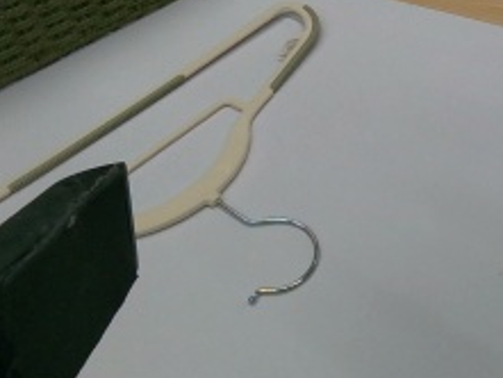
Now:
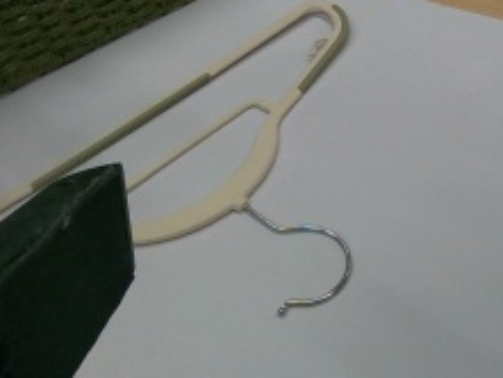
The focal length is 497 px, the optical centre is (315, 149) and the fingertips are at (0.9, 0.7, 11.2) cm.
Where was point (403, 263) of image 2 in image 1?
[370, 251]
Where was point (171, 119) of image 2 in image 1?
[147, 119]
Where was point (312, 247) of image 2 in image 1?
[282, 238]
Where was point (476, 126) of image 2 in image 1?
[444, 121]
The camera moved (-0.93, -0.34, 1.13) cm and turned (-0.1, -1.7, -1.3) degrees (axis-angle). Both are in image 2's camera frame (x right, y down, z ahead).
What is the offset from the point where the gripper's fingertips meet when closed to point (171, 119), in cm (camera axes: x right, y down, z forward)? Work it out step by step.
Match in image 1: (147, 119)
Lens distortion: small
With the camera's turn undone = (147, 119) rotated by (0.1, 1.7, 1.3) degrees = (164, 115)
Parallax in x = 164 − 171 = -7 px, too small to triangulate
Estimated depth ≈ 35.5 cm
Right of the camera = (x − centre x) × depth / focal length = (171 − 315) × 35.5 / 497 = -10.3 cm
Down from the camera = (y − centre y) × depth / focal length = (119 − 149) × 35.5 / 497 = -2.1 cm
Offset = (right, down, depth) − fingertips = (-10.3, -2.1, 35.5) − (0.9, 0.7, 11.2) = (-11.2, -2.8, 24.3) cm
Between the fingers? no
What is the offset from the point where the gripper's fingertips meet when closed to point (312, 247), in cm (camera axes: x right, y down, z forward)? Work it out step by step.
Match in image 1: (282, 238)
Lens distortion: small
With the camera's turn undone = (282, 238) rotated by (0.1, 1.7, 1.3) degrees = (295, 236)
Parallax in x = 295 − 312 = -17 px
Pixels from centre = 295 − 315 = -20 px
Depth = (focal length × move right − pixels from centre × move ahead) / parallax = (497 × (-0.93) − (-20) × 1.13) / (-17) = (-462.21 − (-22.6)) / (-17) = -439.61 / (-17) = 25.9 cm
Right of the camera = (x − centre x) × depth / focal length = (312 − 315) × 25.9 / 497 = -0.2 cm
Down from the camera = (y − centre y) × depth / focal length = (247 − 149) × 25.9 / 497 = 5.1 cm
Offset = (right, down, depth) − fingertips = (-0.2, 5.1, 25.9) − (0.9, 0.7, 11.2) = (-1.1, 4.4, 14.7) cm
Between the fingers? no
